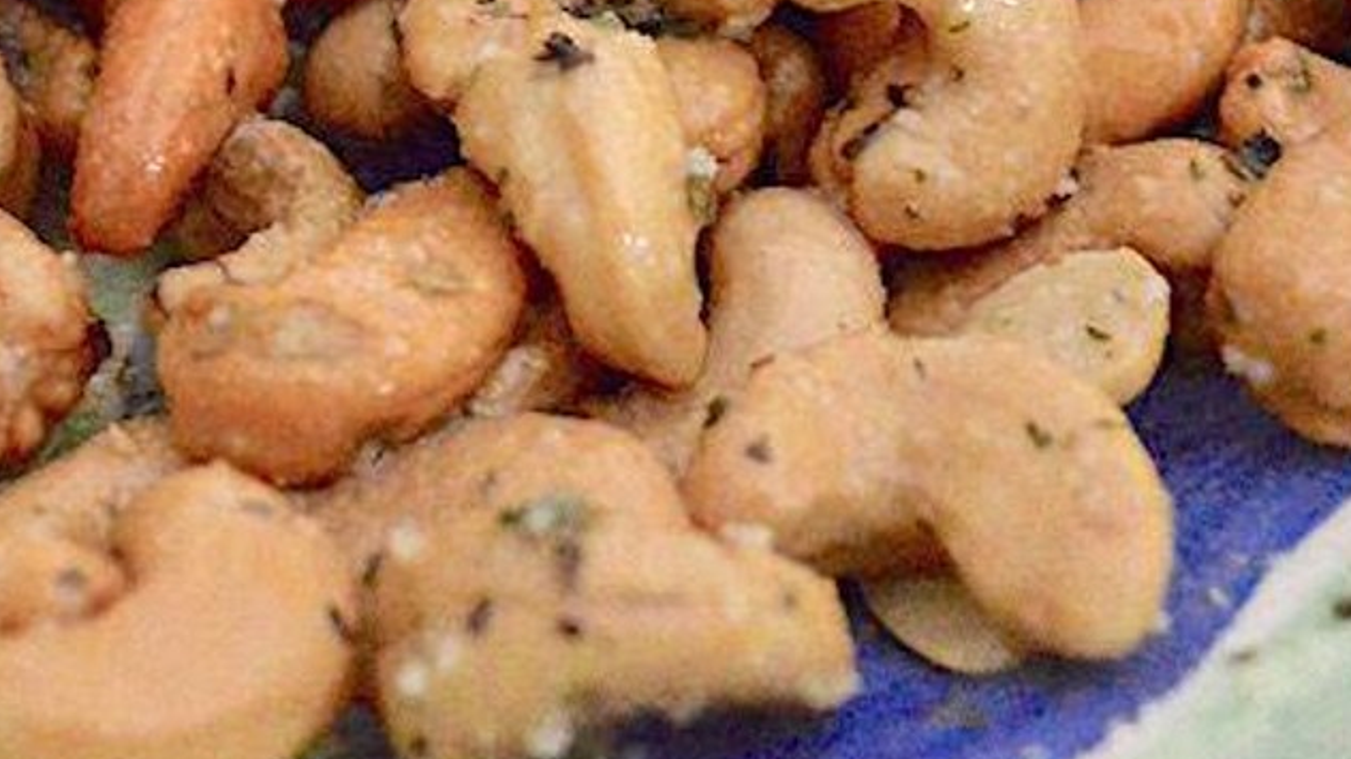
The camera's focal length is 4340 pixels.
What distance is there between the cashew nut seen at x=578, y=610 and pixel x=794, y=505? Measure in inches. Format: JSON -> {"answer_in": 0.7}
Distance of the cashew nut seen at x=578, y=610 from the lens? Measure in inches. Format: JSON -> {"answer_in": 9.3}
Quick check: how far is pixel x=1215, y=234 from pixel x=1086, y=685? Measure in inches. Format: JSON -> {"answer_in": 1.4}
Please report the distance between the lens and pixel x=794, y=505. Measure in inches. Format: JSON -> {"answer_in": 9.7}
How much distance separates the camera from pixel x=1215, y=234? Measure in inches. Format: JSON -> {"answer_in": 10.5}
